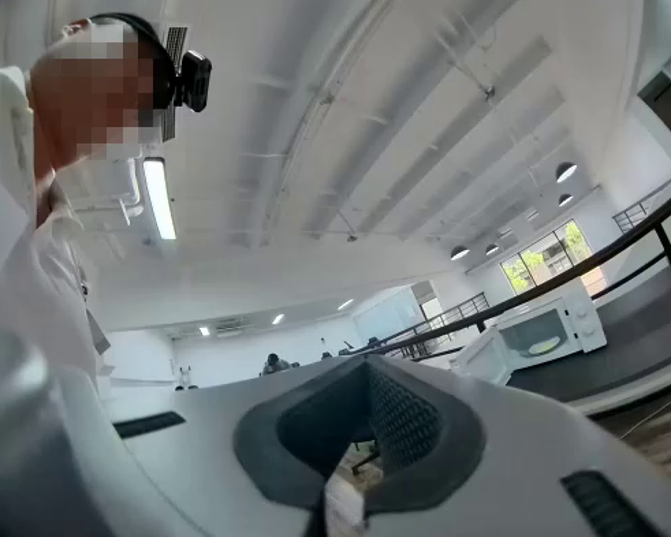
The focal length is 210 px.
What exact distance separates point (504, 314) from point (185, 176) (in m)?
3.738

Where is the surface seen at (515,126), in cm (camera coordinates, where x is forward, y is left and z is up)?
(283.4, -379.3, 308.0)

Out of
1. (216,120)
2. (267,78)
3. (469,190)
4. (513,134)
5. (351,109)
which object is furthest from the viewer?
(469,190)

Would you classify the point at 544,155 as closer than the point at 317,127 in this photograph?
No

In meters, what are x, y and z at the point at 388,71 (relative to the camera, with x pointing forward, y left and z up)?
(1.886, -0.582, 2.458)

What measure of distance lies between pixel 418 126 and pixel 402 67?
3.776 ft

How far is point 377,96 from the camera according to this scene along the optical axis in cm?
220.8

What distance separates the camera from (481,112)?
2.555 meters

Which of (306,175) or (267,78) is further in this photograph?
(306,175)

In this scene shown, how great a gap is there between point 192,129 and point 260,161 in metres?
0.991

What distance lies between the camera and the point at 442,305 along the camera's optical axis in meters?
5.764

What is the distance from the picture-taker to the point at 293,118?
2096 mm

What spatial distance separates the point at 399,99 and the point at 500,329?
10.180ft

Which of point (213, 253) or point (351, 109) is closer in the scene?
point (351, 109)

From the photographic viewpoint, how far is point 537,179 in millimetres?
4344

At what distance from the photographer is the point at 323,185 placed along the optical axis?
358.5cm

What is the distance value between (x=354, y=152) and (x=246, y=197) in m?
1.899

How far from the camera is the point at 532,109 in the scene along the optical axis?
2.407 m

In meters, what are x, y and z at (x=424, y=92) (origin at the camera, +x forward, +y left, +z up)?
(2.071, -1.129, 2.397)

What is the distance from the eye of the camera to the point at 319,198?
3897mm

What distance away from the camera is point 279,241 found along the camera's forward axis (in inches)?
182.39

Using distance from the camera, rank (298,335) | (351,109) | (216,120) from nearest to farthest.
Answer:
(216,120) → (351,109) → (298,335)

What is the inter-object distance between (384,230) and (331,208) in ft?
7.401
